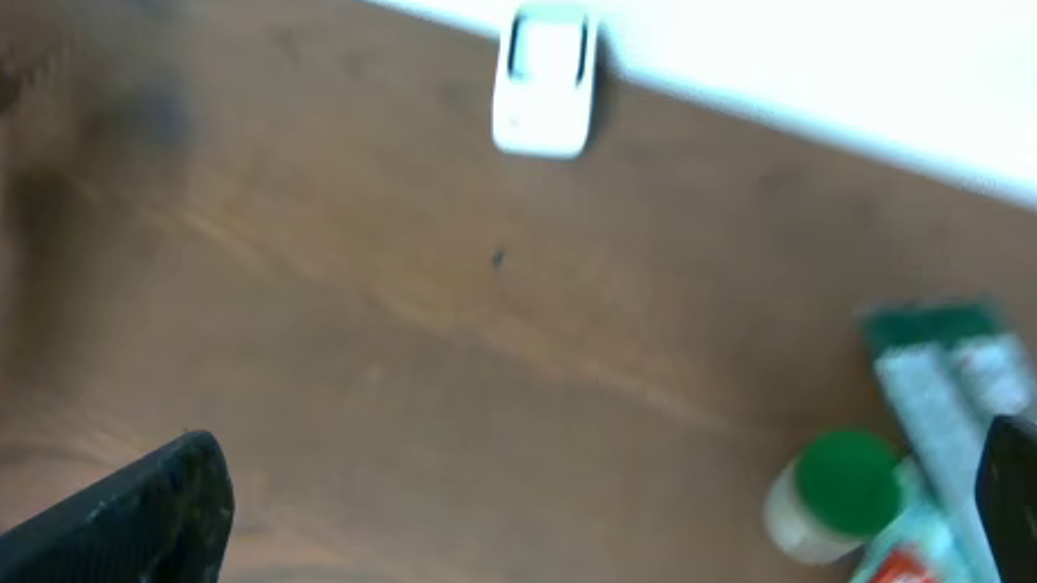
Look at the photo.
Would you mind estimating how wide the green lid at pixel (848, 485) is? Approx. 2.5 inches
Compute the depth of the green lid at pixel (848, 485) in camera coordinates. Approx. 18.0 inches
